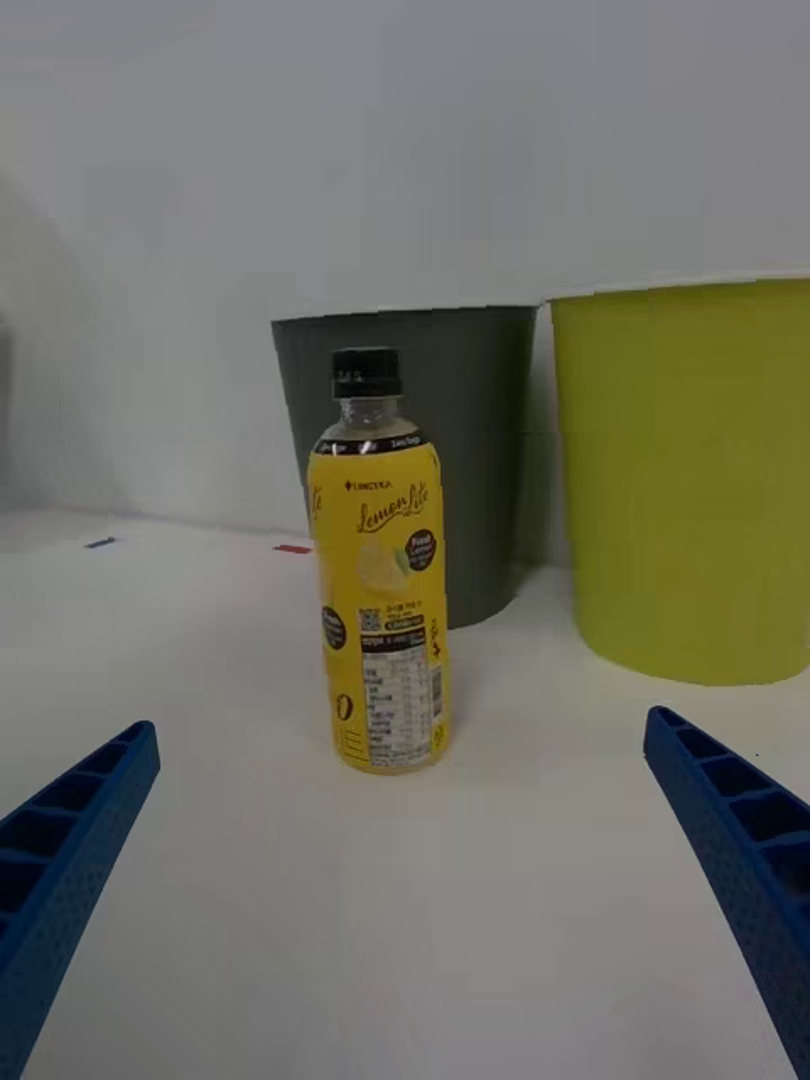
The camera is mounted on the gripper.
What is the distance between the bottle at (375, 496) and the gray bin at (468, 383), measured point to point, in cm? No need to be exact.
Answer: 18
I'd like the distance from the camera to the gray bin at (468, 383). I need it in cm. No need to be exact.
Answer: 43
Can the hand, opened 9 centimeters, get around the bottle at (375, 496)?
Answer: yes
